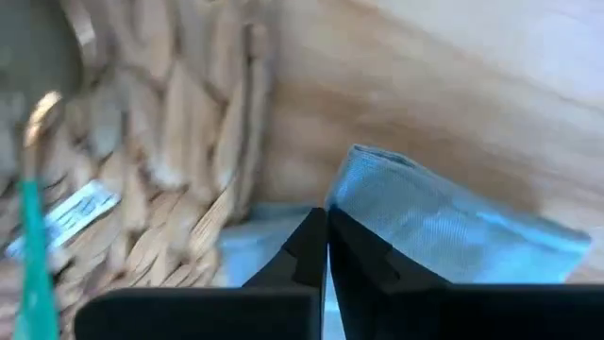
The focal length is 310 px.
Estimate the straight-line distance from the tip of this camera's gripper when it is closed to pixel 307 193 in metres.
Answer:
0.017

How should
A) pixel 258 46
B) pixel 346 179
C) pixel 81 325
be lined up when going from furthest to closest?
pixel 346 179 → pixel 258 46 → pixel 81 325

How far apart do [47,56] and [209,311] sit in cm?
10.2

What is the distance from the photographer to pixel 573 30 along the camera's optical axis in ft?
0.287

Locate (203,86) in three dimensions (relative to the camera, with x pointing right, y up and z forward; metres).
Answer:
(-0.029, 0.026, 0.093)

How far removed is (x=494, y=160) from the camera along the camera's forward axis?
0.107 m

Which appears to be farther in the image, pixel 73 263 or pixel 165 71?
pixel 73 263

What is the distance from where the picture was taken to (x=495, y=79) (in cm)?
9.5

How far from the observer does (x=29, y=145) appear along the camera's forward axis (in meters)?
0.109

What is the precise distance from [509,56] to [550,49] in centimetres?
1.1

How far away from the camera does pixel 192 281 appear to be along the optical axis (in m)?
0.133

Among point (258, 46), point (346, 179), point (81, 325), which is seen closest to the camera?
point (81, 325)

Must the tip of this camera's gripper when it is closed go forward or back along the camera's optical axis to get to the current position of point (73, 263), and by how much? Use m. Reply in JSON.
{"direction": "forward", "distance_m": 0.024}

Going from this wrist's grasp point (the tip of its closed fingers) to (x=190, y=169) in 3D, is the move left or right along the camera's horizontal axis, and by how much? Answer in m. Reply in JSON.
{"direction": "left", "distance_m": 0.048}

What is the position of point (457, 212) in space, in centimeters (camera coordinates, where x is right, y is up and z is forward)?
(5.9, -1.5, 11.3)

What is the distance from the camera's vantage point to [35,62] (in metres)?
0.094

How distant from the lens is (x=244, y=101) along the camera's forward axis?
0.095 m

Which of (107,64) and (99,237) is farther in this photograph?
(99,237)

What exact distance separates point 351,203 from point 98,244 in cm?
10.5

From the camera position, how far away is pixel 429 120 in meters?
0.103

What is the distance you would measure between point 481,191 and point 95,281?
0.550 feet

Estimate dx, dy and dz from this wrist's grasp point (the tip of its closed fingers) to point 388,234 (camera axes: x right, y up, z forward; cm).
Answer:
(2.3, -0.6, 0.6)

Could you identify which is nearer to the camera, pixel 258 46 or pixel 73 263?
pixel 258 46

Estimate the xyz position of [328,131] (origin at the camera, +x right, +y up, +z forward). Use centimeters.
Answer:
(1.1, 1.4, 10.9)

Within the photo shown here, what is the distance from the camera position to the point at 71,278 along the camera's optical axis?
0.451ft

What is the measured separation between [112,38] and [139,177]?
4.6 centimetres

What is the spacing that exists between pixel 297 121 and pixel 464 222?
73mm
